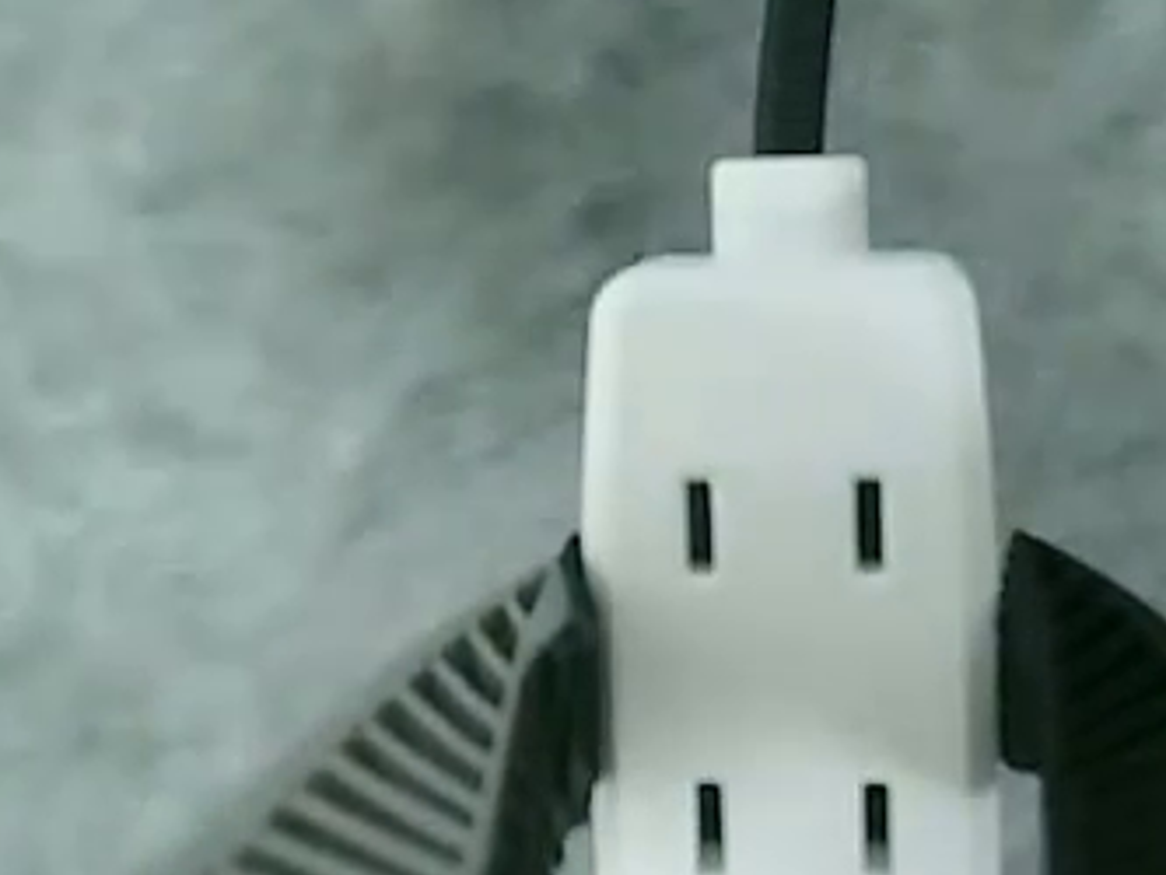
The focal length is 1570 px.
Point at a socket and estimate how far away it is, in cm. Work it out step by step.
Position in the image: (796, 537)
Endpoints: (583, 547), (1003, 547)
Size in the image = 1003 - 583 = 420 px
Physical size: about 3.2 cm
Distance from the camera = focal length * physical size / size in the image = 1570 * 3.2 / 420 = 12.0 cm
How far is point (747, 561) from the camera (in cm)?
11.7
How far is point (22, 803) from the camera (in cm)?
19.3
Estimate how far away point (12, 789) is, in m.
0.193
